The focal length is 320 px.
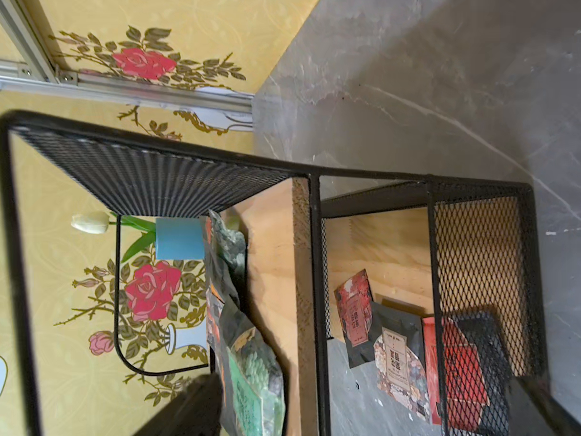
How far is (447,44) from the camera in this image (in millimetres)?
254

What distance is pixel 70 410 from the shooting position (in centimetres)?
78.5

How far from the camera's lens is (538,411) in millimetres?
68

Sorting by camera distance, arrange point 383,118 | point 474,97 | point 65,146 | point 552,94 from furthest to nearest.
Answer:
point 383,118
point 474,97
point 552,94
point 65,146

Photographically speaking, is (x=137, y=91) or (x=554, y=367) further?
(x=137, y=91)

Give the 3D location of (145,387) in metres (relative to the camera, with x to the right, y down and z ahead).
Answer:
(-0.314, 0.359, 0.829)

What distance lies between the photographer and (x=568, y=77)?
0.539ft

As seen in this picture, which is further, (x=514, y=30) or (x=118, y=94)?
(x=118, y=94)

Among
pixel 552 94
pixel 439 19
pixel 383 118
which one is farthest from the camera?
pixel 383 118

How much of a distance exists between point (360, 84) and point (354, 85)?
14 mm

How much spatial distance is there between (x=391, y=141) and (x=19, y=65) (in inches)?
29.75

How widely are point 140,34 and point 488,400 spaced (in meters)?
0.746

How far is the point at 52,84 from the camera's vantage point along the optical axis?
0.761 metres

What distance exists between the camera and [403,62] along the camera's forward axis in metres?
0.309

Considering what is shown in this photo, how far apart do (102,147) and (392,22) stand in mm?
314

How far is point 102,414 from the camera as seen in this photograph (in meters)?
0.801

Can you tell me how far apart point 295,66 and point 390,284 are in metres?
0.424

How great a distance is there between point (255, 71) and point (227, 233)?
2.003 ft

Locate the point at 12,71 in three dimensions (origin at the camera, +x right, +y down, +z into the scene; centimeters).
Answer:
(-51.0, -26.1, 73.1)

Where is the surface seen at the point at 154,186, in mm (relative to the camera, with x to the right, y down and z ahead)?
(-70, -16, 194)

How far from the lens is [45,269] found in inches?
30.50

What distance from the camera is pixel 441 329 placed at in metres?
0.156

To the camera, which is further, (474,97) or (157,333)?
(157,333)
